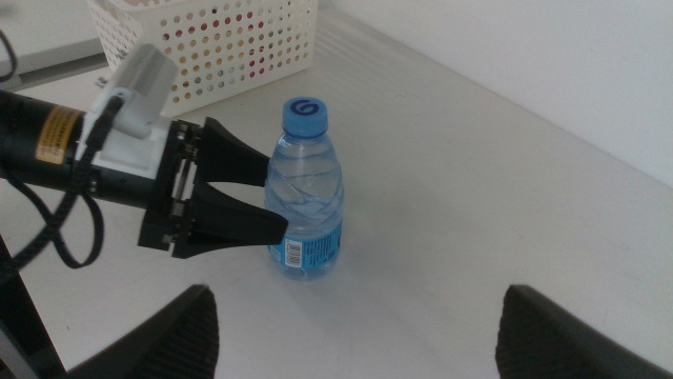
Question: From this photo, how wide is the bottle at pixel 306,190, in inches? No need to be exact.
Answer: 2in.

Question: Ranking the barcode at pixel 297,253 and the yellow sticker at pixel 56,137 by distance from the camera, which comes out farther?
a: the barcode b: the yellow sticker
Answer: a

